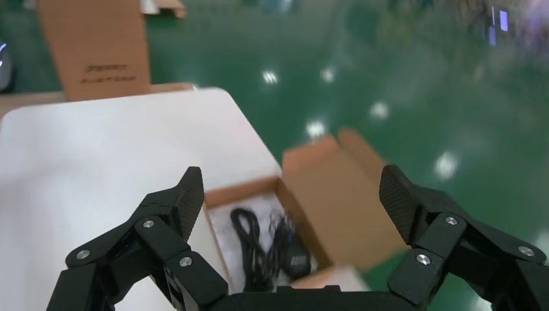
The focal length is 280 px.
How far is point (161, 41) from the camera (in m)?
2.599
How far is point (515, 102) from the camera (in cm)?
223.6
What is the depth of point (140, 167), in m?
0.648
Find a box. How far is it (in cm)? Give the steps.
Location: (325, 188)
Opposite edges: (283, 156), (326, 267)
Span in pixels = √((326 − 283)² + (267 − 156)²) = 119 px
True span ≈ 24.7 cm
Distance from the camera = focal length × true span / span in pixels = 280 × 24.7 / 119 = 58.1 cm
